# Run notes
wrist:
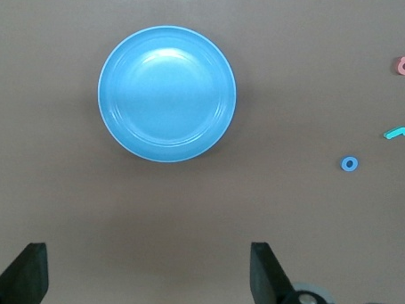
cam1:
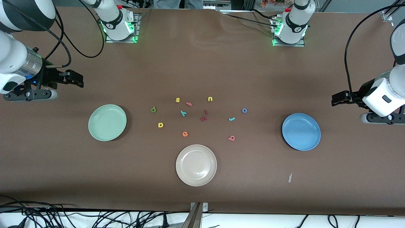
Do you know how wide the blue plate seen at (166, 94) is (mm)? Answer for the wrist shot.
Best guess: 199 millimeters.
